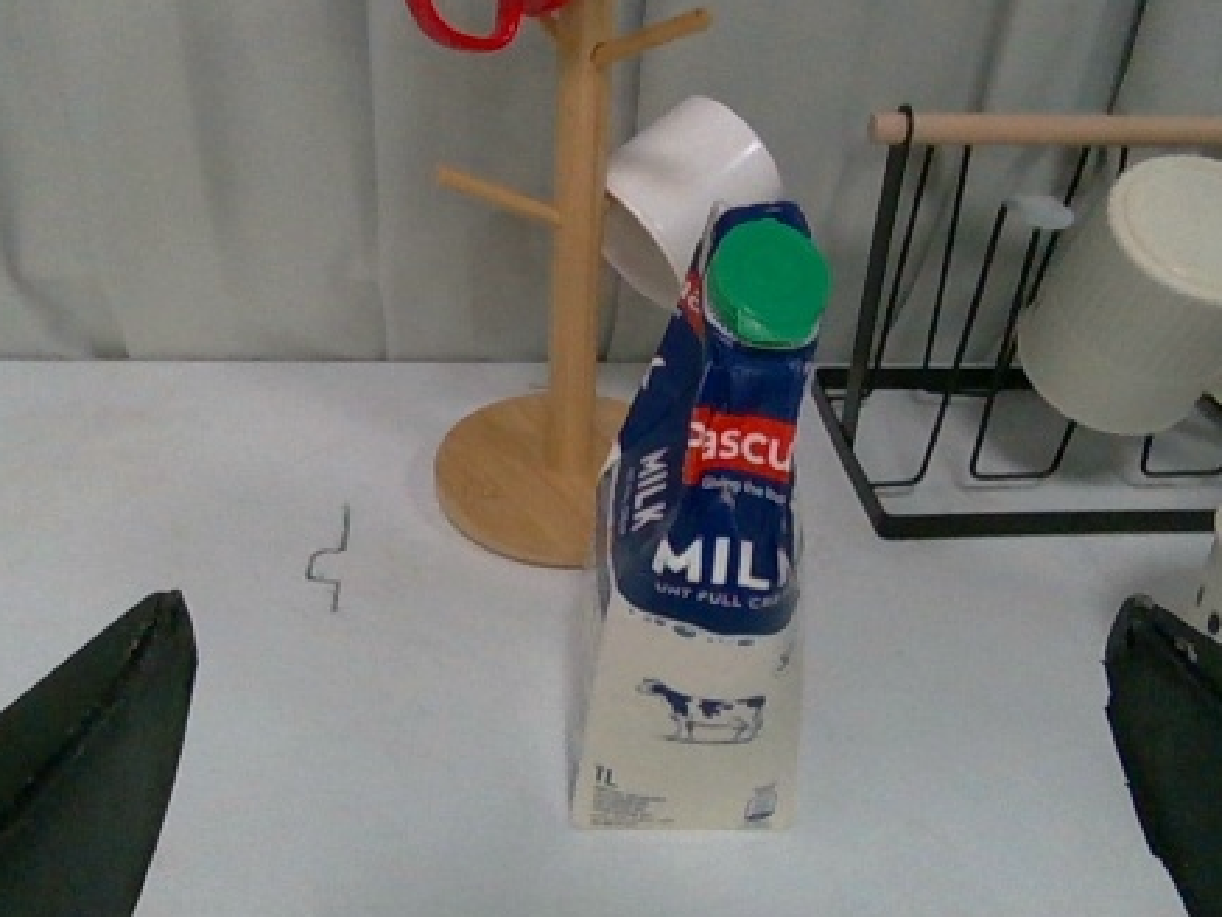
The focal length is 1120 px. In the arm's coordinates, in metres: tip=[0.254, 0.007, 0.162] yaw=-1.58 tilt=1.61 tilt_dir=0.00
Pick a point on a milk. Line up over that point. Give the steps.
Milk: at (711, 524)
Where the gripper would land: below the picture
Gap right in the picture ≈ 0.045 m
Gap up in the picture ≈ 0.171 m
Picture right, in the arm's axes = (cos(yaw), sin(yaw)) = (cos(-1.58), sin(-1.58)) = (-0.009, -1.000)
Picture up, in the arm's axes = (-sin(yaw), cos(yaw)) = (1.000, -0.009)
Move = gap right · picture right + gap up · picture up = 0.045 · (-0.009, -1.000) + 0.171 · (1.000, -0.009) = (0.171, -0.047) m
New position = tip + move = (0.254, 0.007) + (0.171, -0.047) = (0.425, -0.040) m
Length of the move = √(0.171² + (-0.047)²) = 0.177 m
Lined up to begin with (within 0.02 m)? 0.177 ≥ 0.02, so no
